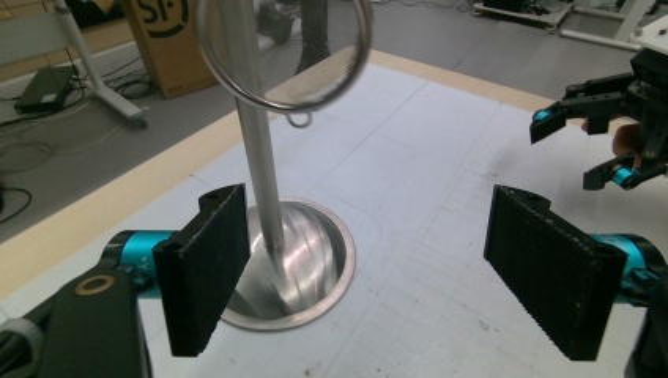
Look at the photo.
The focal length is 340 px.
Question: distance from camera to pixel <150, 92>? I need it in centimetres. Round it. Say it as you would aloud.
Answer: one hundred eighty-three centimetres

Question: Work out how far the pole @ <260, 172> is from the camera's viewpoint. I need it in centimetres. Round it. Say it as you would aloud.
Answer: twenty-four centimetres

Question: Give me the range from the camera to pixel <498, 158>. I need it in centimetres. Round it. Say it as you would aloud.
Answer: forty-four centimetres

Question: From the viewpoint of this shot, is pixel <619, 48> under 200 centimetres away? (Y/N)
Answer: N

